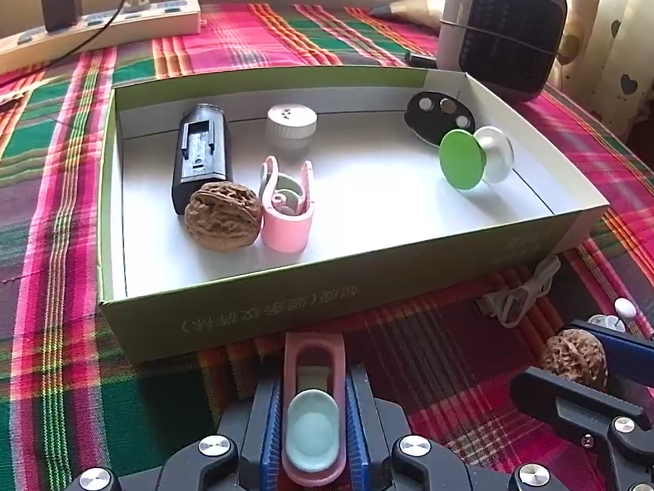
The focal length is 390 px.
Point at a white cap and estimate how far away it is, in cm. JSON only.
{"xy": [290, 123], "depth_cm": 19.0}
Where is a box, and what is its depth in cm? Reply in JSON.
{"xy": [392, 186], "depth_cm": 19.7}
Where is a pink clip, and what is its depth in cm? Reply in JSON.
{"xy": [283, 232], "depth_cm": 15.0}
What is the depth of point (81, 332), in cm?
12.6
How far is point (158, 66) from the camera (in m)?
0.269
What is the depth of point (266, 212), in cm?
14.9
